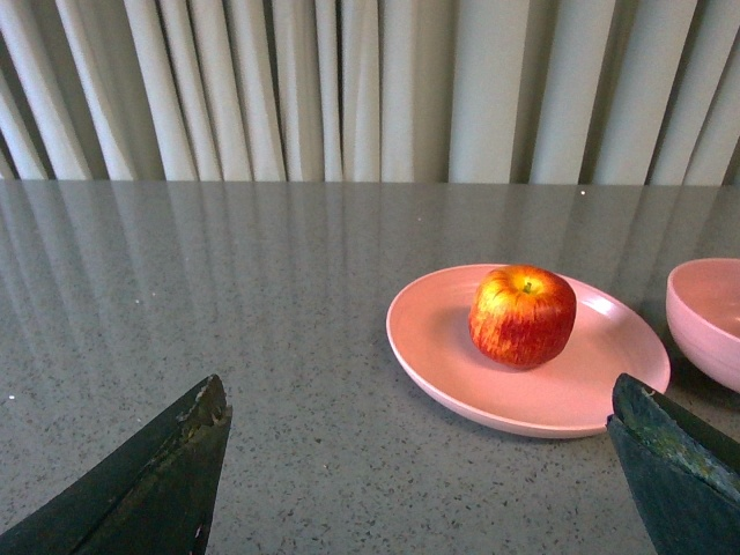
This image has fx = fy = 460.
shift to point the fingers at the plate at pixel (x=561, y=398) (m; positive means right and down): [+0.118, +0.147]
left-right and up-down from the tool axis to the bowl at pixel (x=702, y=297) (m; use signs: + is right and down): [+0.257, +0.122]
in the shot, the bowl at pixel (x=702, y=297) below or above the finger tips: above
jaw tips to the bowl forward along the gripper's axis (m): 0.233
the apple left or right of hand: right
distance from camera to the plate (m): 0.303
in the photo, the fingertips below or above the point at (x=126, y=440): above
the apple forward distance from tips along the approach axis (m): 0.168
